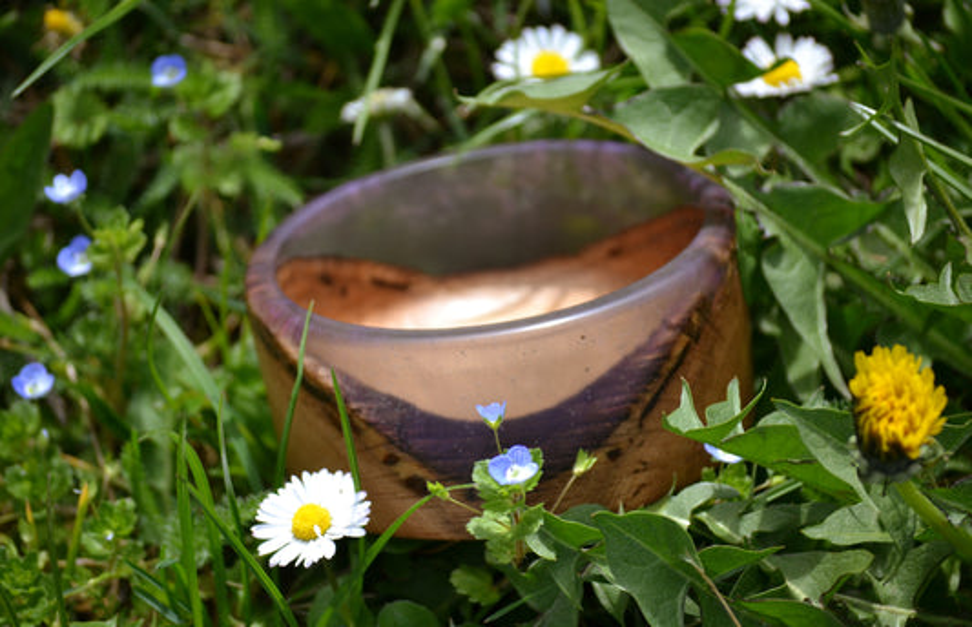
1. Quick sanity check: the green grass blade at (196, 374) more than 0.16m out from the camera?
(1) Yes
(2) No
1
2. Relative to the camera, is the spot at pixel (651, 420) nearer than the spot at pixel (88, 108)?
(1) Yes
(2) No
1
3. Along the viewing direction, how far away is the spot at pixel (774, 385)?
(1) 0.36m
(2) 0.74m
1
4. Say the depth of the spot at pixel (427, 225).
(1) 0.63m
(2) 0.40m
(3) 0.98m
(4) 1.53m
2
5. What is the Euclidean distance between the green grass blade at (196, 374) and the spot at pixel (774, 385)?
(1) 0.07m
(2) 0.26m
(3) 0.13m
(4) 0.03m
3
